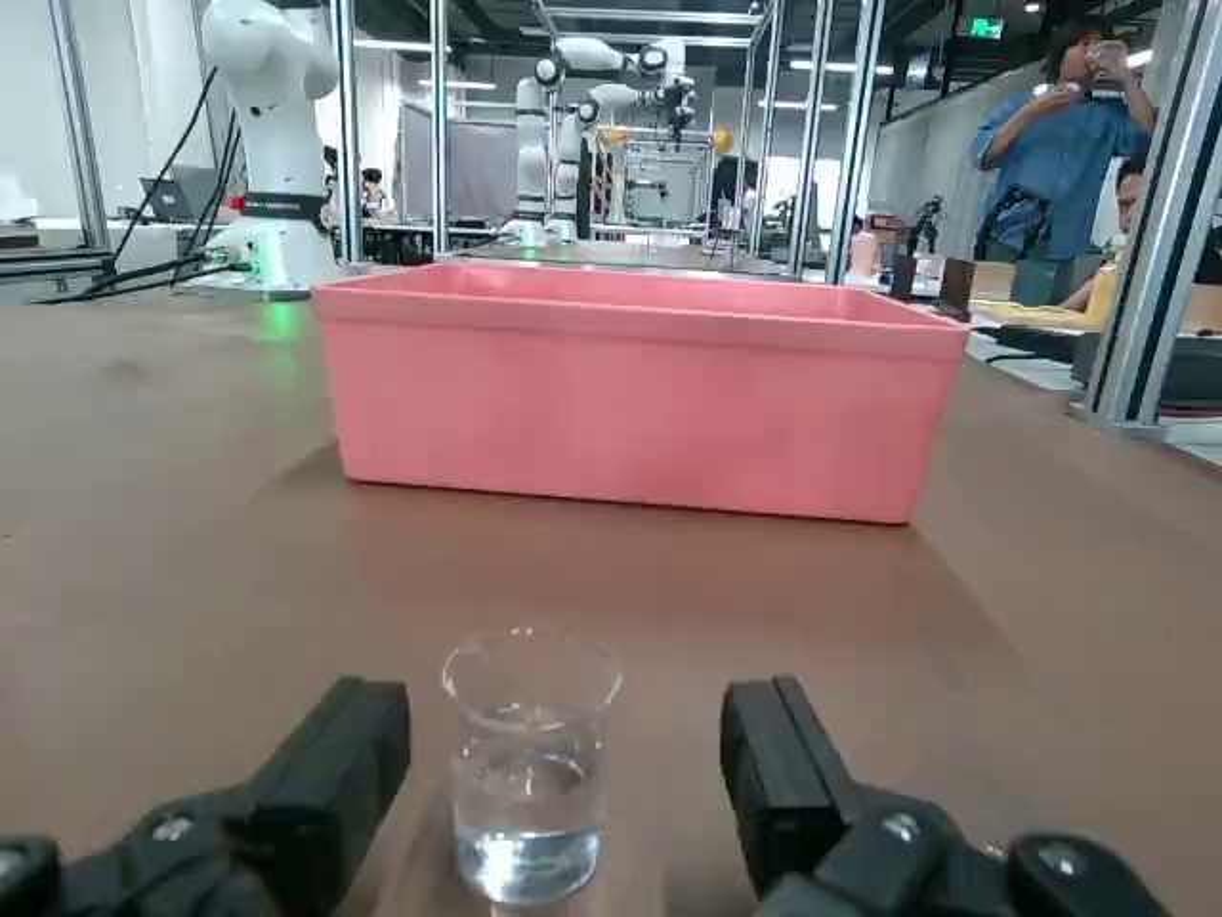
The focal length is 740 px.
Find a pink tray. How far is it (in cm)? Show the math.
Location: (676, 390)
Opposite edges: (327, 362), (942, 410)
Apparent span = √((942 − 327)² + (410 − 362)²) = 617 px
True span ≈ 30.0 cm
Distance = focal length × true span ÷ apparent span = 740 × 30.0 ÷ 617 = 36.0 cm
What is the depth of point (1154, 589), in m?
0.324
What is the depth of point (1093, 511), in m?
0.418
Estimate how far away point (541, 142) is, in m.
2.827
